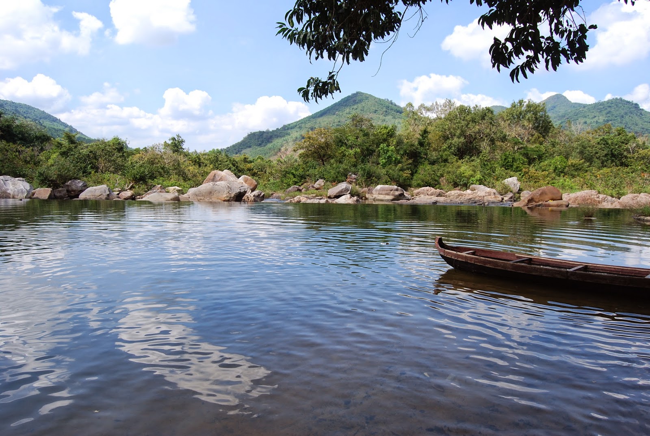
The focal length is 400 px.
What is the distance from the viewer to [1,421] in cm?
322

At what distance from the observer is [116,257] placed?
1007 centimetres

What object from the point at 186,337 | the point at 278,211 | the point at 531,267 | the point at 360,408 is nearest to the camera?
the point at 360,408

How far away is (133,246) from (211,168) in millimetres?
50523

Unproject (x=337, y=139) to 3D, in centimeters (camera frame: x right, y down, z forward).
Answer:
(177, -1124, 5778)

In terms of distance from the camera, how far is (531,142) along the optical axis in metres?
60.2

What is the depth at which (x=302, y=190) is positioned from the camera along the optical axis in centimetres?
5253

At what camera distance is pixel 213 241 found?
13.2m

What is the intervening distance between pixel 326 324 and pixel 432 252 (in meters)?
6.93

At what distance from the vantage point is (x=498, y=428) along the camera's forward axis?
3.25 m

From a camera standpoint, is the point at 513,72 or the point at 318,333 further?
the point at 318,333

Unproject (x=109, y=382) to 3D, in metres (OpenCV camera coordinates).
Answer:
(-2.08, 1.58, 3.89)

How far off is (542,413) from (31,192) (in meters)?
49.0

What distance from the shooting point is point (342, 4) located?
4859 mm

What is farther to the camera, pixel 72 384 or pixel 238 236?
pixel 238 236

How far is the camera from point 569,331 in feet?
18.2

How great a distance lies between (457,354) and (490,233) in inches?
508

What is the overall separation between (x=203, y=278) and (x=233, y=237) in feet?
20.5

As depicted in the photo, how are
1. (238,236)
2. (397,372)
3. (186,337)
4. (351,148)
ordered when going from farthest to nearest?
(351,148) > (238,236) > (186,337) > (397,372)

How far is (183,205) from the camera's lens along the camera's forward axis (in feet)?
116

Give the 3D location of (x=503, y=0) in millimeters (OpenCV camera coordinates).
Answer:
(1908, -2334, 4328)

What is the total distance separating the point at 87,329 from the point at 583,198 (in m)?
41.7

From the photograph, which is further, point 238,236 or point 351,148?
point 351,148
